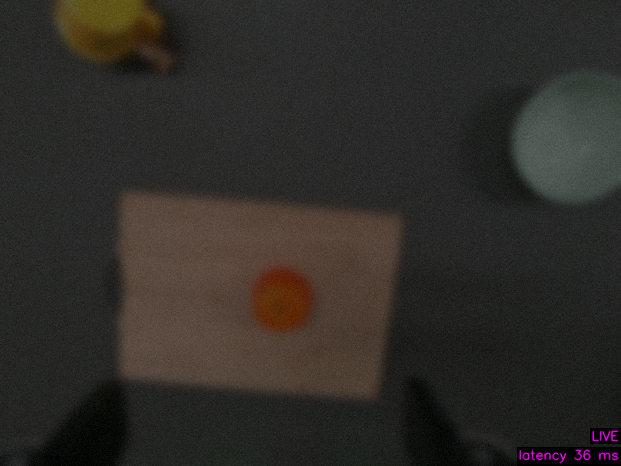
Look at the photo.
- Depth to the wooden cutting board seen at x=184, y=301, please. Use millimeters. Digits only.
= 576
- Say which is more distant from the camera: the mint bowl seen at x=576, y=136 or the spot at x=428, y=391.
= mint bowl seen at x=576, y=136
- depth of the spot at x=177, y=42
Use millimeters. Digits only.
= 520
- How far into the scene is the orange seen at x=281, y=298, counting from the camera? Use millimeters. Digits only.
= 516
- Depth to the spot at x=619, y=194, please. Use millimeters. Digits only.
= 571
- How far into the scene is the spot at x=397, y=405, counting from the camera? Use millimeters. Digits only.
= 623
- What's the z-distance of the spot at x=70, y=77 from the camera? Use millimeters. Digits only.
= 523
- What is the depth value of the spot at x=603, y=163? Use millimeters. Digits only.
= 530
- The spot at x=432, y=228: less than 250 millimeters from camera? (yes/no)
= No.
